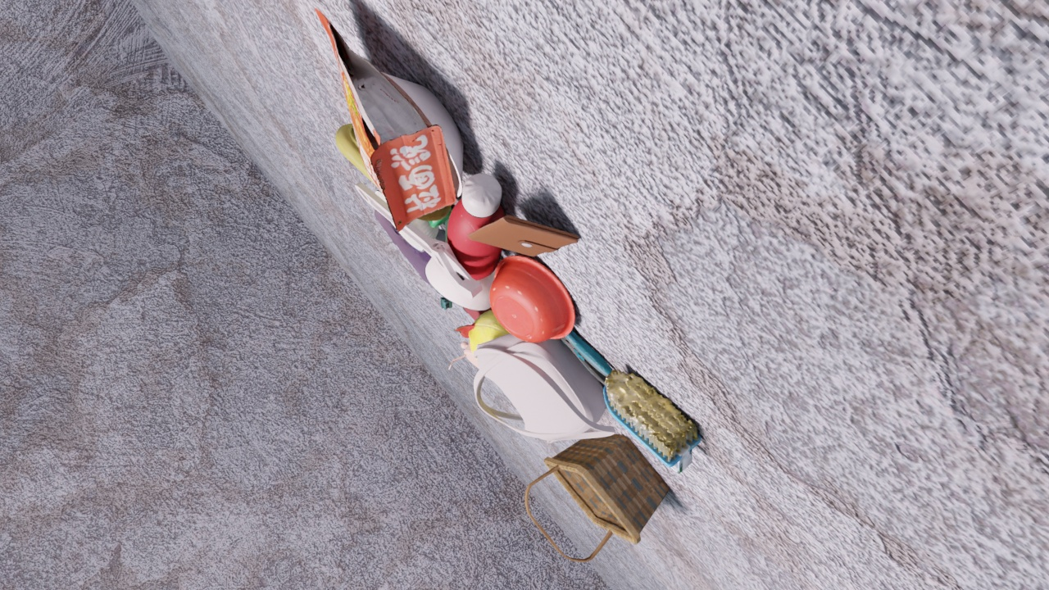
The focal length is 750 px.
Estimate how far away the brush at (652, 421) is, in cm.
91.9
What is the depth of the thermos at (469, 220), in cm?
92.5
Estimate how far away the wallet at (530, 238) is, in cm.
81.9
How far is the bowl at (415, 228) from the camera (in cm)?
117.1
